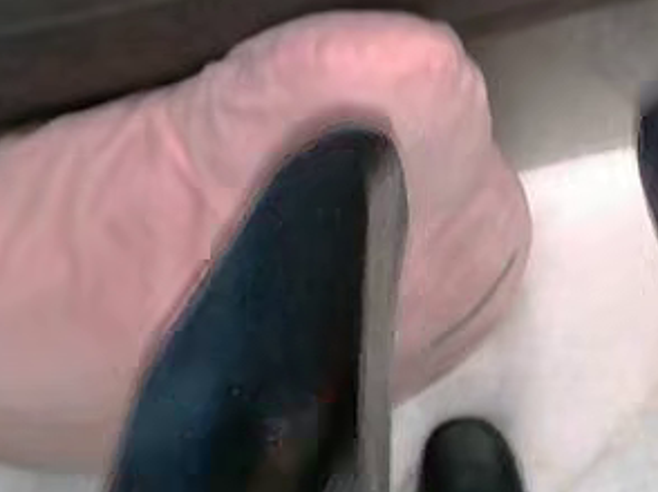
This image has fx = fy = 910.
Q1. Please estimate how far the spot at x=553, y=265 lies from the pink pillow seen at x=48, y=265. (in cm)
A1. ~34.5 cm.

Q2. How far does the camera sit from the spot at x=23, y=479? (in cm)
A2. ~70.6 cm.

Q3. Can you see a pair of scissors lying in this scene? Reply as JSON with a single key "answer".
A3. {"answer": "no"}

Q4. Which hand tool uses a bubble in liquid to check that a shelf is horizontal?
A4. A spirit level

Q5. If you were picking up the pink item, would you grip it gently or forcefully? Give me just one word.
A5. Gently

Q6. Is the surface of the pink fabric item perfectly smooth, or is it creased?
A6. The pink fabric is creased, with several visible folds.

Q7. Which one's further back, the pink pillow seen at x=48, y=265 or the spot at x=462, y=320?
A7. The spot at x=462, y=320.

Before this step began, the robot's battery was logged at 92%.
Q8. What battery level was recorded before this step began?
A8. The battery was logged at 92%.

